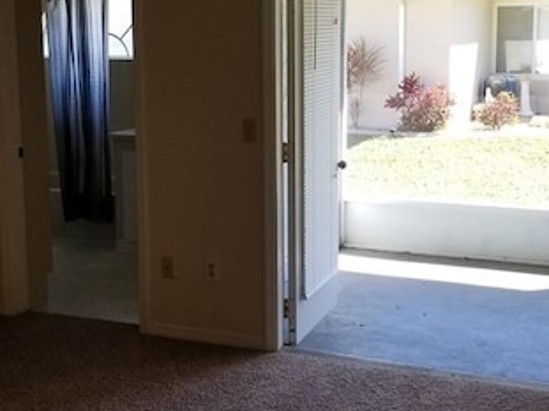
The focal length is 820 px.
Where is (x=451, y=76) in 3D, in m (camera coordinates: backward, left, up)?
(-9.46, -2.05, 1.50)

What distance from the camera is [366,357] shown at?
410 cm

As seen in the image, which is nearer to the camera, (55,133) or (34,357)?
(34,357)

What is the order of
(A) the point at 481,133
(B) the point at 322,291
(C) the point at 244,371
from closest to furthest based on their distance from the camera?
(C) the point at 244,371 < (B) the point at 322,291 < (A) the point at 481,133

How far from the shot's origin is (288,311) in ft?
13.8

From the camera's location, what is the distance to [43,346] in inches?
165

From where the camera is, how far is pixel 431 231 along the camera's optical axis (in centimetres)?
619

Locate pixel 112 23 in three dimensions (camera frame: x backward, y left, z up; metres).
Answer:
(-6.90, 1.37, 1.54)

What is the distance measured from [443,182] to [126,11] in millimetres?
3117

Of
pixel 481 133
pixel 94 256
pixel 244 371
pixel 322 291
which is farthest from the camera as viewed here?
pixel 481 133

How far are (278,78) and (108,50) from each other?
338 cm

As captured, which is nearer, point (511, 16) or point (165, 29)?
point (165, 29)

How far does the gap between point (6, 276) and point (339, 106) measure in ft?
7.13

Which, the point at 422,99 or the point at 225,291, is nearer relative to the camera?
the point at 225,291

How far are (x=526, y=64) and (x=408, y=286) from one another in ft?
18.6

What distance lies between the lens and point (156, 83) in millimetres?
4054

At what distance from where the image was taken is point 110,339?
429 centimetres

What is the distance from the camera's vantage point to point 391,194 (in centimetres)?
669

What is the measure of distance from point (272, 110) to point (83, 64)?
3.41 meters

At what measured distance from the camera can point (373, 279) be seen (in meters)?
5.54

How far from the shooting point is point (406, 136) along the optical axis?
8373 millimetres

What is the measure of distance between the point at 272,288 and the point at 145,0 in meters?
1.53

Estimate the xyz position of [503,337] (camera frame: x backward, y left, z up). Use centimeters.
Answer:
(-440, -122, -70)
